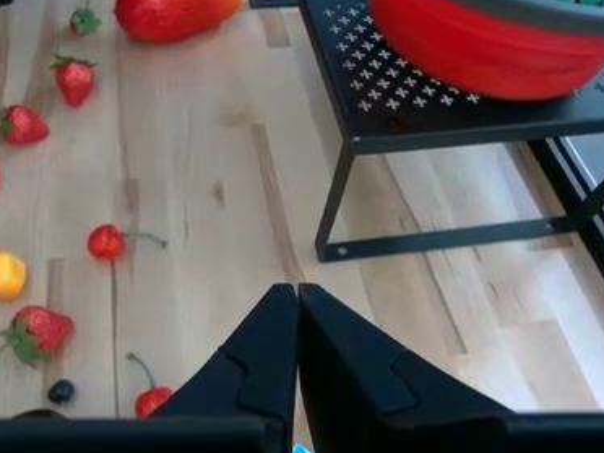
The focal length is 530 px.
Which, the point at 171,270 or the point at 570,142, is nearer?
the point at 171,270

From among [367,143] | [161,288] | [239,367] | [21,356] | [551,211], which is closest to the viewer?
[239,367]

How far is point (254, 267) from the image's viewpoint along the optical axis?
37.6 centimetres

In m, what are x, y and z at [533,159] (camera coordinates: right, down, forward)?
(0.197, -0.057, 0.470)

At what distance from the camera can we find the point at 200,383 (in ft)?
0.212

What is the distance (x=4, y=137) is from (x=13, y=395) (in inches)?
8.30

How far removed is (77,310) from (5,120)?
169mm

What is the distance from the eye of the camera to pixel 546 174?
46.1 cm

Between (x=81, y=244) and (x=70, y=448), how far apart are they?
360 mm

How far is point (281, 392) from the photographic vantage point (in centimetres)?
6.3

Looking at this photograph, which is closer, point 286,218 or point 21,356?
point 21,356

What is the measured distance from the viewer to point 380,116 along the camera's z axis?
283 mm

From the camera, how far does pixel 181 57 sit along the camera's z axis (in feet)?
1.584

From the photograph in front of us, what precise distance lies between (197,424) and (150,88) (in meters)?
0.460

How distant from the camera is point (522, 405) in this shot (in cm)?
35.0

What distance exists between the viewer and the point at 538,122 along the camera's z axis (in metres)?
0.296

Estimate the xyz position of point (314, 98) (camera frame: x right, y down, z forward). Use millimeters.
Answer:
(10, -115, 476)
